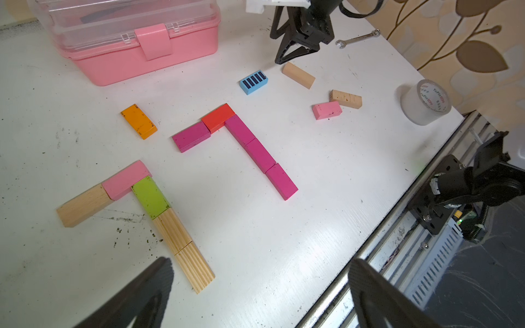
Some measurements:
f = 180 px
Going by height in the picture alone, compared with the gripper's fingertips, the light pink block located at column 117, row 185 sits higher.
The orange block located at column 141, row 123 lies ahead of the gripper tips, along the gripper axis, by 24.5 cm.
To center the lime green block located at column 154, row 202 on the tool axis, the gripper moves 16.3 cm to the left and 8.6 cm down.
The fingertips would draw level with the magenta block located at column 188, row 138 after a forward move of 24.2 cm.
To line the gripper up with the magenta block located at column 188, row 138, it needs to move 12.8 cm to the left.
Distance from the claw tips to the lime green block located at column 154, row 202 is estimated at 24.4 cm.
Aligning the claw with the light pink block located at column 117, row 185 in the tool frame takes 21.7 cm to the left and 6.4 cm down.
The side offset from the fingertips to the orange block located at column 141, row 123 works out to 20.6 cm to the left.
